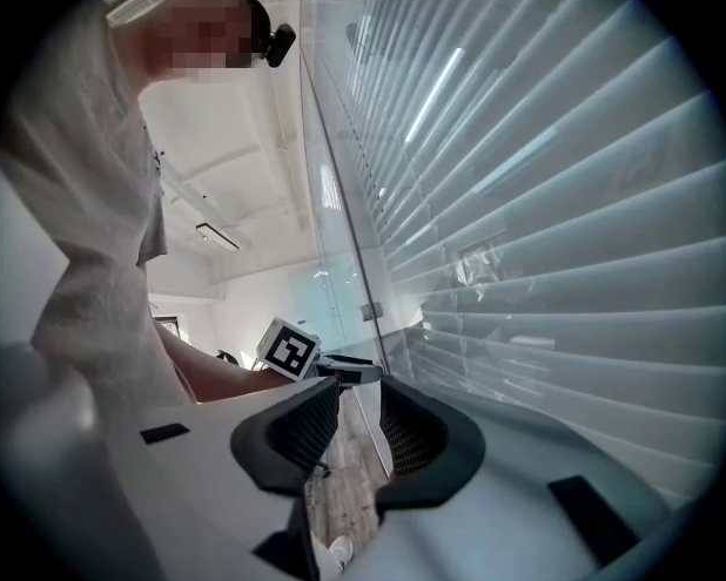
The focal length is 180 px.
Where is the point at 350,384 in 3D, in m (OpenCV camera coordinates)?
(-0.018, 0.142, 0.248)

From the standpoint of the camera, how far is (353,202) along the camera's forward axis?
0.308m

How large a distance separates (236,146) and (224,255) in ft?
11.556

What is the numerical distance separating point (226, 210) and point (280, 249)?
6.087 ft

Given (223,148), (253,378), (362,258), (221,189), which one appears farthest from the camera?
(221,189)

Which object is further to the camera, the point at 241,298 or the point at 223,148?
the point at 241,298

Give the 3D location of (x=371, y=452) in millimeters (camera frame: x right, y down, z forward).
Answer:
(79, 1364, 1182)

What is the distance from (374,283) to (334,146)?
0.309 m

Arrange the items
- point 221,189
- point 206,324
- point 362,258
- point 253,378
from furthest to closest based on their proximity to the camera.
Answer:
point 206,324 > point 221,189 > point 362,258 > point 253,378

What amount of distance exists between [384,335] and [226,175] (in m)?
3.466

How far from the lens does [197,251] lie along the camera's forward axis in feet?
11.906

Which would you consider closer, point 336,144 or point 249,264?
point 336,144

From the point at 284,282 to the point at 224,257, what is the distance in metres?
2.011

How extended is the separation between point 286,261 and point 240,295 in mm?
1558

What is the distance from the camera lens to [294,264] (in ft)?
15.162

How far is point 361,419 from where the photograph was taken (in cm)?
169.2

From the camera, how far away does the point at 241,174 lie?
2253 mm

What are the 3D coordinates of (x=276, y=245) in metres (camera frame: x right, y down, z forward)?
(-2.424, -1.261, 4.618)

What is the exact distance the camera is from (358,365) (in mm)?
265

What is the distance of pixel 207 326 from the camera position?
12.347 feet

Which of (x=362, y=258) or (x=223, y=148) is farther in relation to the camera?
(x=223, y=148)

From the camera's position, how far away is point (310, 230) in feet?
16.078

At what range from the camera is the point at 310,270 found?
4676mm
